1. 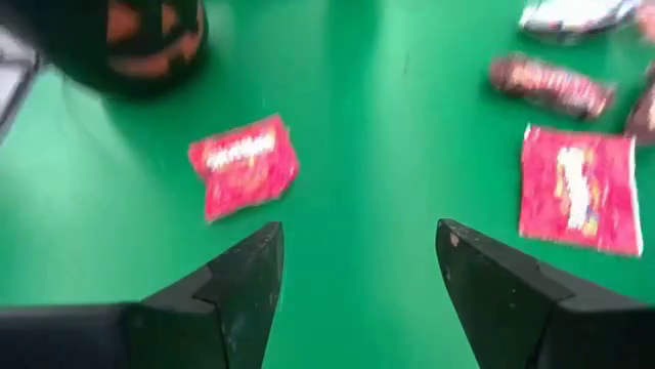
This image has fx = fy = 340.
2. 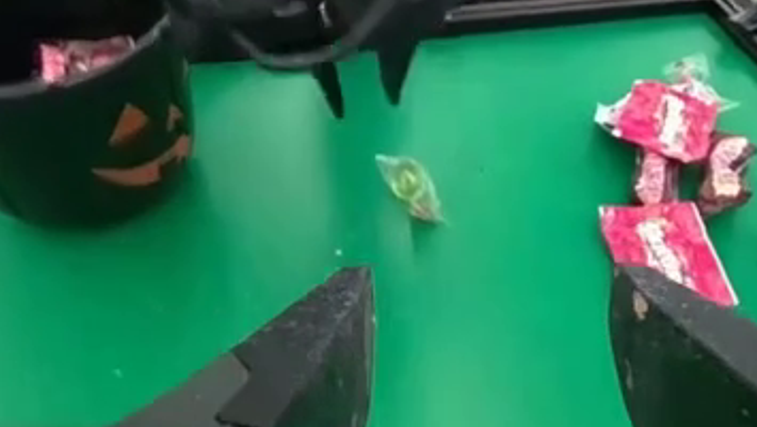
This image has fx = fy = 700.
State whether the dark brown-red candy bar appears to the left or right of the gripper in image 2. right
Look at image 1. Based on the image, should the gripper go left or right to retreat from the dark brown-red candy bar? left
